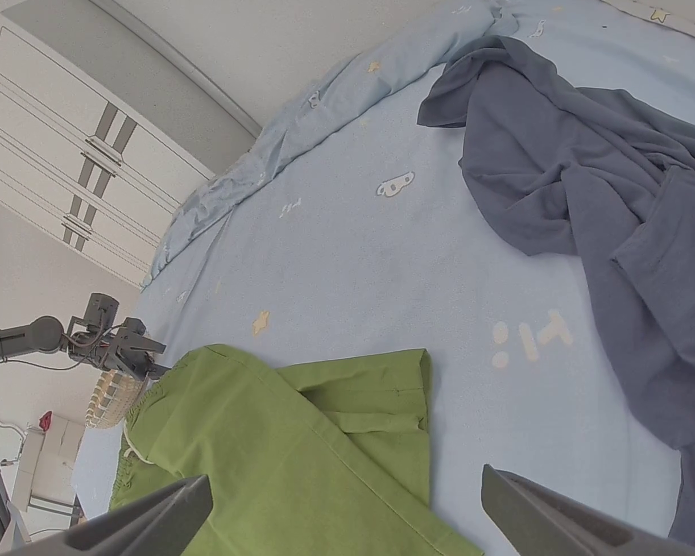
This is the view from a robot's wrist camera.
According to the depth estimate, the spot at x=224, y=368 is 291 mm from the camera.
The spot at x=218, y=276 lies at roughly 571 mm from the camera.
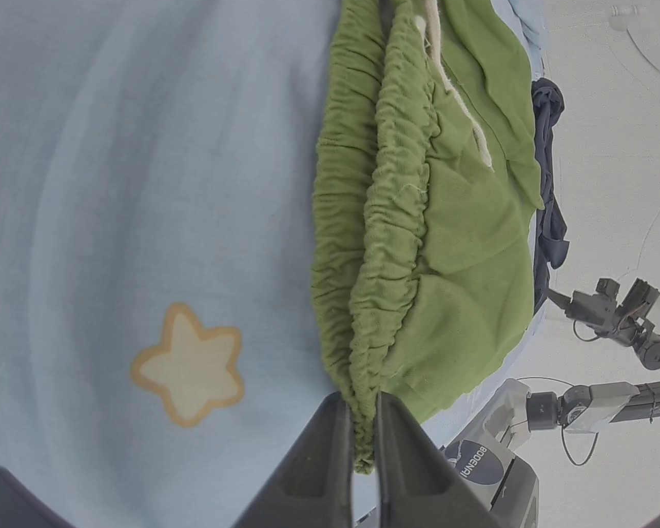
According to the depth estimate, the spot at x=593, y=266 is 641 mm from the camera.
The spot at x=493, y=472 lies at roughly 224 mm from the camera.
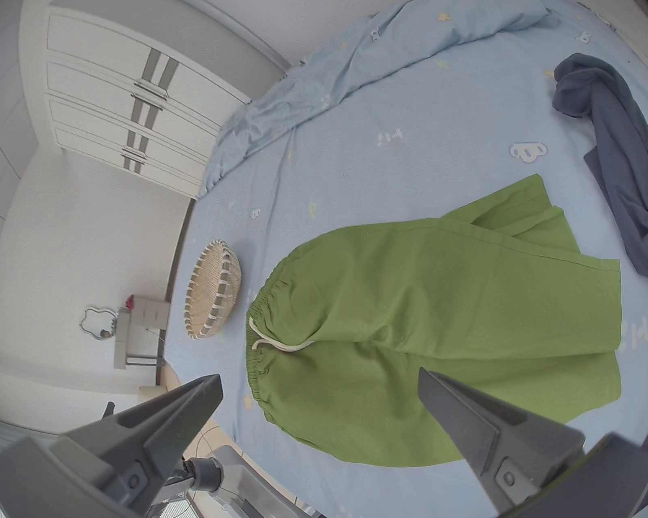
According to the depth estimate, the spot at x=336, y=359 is 283 mm from the camera.
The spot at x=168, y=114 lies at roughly 1041 mm from the camera.
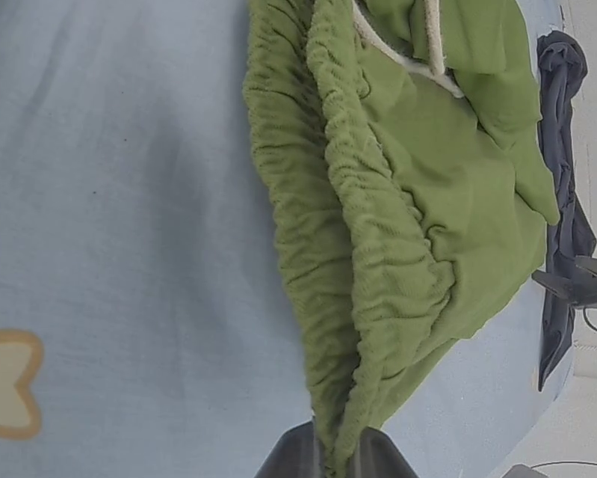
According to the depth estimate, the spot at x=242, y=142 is 131 mm from the camera.
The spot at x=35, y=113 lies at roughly 84 mm from the camera.
